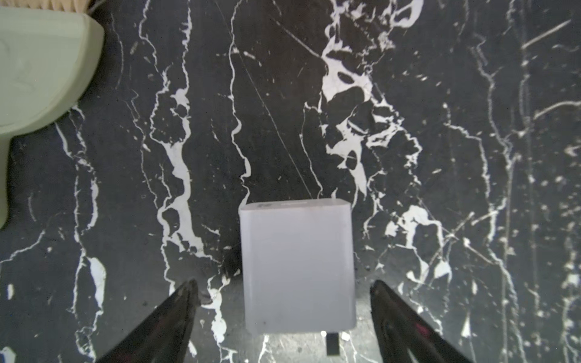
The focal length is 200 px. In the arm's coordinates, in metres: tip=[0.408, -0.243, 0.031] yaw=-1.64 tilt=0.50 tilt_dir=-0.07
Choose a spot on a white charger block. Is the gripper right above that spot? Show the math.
White charger block: at (297, 266)
Going straight down, the gripper lands at: (284, 291)
Error right in the image ≈ 0.005 m
Error up in the image ≈ 0.014 m
Image right, in the arm's axes = (cos(yaw), sin(yaw)) = (cos(-1.64), sin(-1.64)) = (-0.069, -0.998)
Image up, in the arm's axes = (-sin(yaw), cos(yaw)) = (0.998, -0.069)
Move = error right × image right + error up × image up = 0.005 × (-0.069, -0.998) + 0.014 × (0.998, -0.069) = (0.014, -0.006) m
Target = tip + move = (0.408, -0.243) + (0.014, -0.006) = (0.422, -0.249) m
Distance to move = √(0.014² + (-0.006)²) = 0.015 m
Lined up (within 0.02 m)? 0.015 < 0.02, so yes
